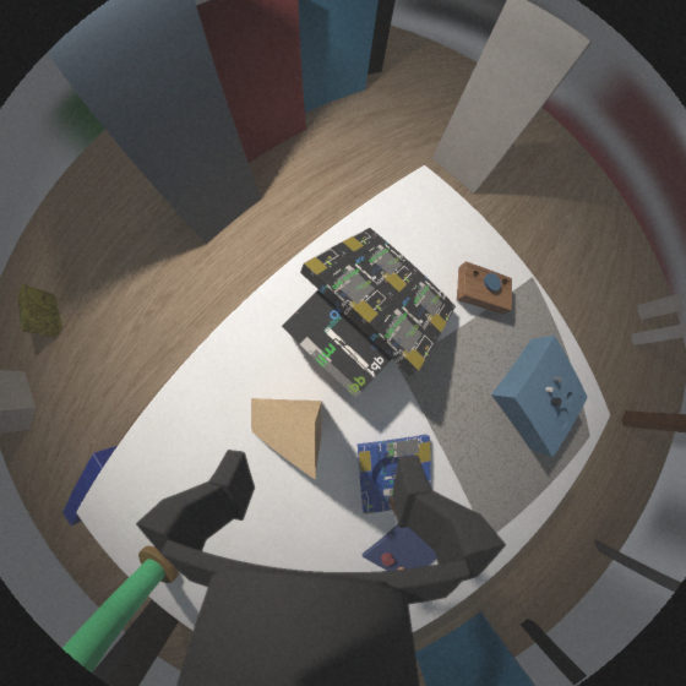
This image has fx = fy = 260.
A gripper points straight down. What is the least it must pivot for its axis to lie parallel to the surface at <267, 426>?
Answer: about 33 deg
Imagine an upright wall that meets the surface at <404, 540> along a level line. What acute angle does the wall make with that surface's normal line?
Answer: about 0 deg
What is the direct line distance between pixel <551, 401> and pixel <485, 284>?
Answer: about 21.1 centimeters
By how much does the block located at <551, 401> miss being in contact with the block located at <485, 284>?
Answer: about 7.4 centimeters
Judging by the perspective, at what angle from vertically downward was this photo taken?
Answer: about 7 deg
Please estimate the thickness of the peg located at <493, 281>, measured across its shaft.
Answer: about 2.9 centimeters
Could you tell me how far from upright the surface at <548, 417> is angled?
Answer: about 90 deg
